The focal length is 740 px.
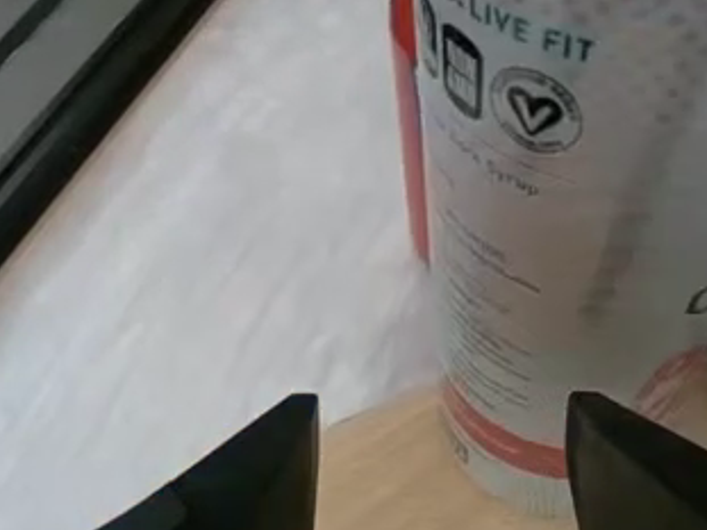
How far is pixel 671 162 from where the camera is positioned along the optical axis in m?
0.077

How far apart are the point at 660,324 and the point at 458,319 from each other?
0.105ft

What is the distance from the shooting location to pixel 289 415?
9.5cm

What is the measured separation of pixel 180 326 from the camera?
0.277 m

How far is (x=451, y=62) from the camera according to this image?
0.270ft

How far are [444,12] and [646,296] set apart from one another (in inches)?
1.87

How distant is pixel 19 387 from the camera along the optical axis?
270 mm

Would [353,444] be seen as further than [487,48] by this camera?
Yes

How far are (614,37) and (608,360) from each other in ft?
0.194

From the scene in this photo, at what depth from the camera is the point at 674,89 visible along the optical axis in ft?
0.227

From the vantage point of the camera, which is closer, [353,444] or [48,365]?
[353,444]

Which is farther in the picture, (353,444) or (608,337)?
(353,444)

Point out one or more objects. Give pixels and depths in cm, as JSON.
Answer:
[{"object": "white can", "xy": [549, 148], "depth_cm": 8.0}]

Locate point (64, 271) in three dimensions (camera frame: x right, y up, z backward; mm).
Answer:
(-117, -3, -300)

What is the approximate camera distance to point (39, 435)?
0.843 ft

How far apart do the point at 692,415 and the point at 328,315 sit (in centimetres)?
13.1

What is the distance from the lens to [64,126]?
0.333 metres

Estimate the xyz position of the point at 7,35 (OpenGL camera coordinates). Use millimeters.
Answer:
(-852, 566, -1850)
